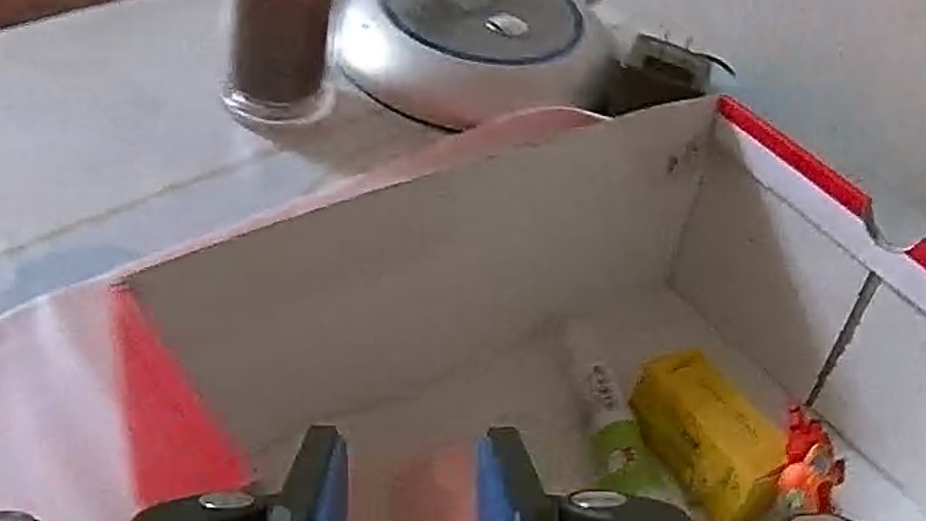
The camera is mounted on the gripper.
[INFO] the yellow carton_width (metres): 0.041
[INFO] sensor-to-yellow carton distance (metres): 0.362
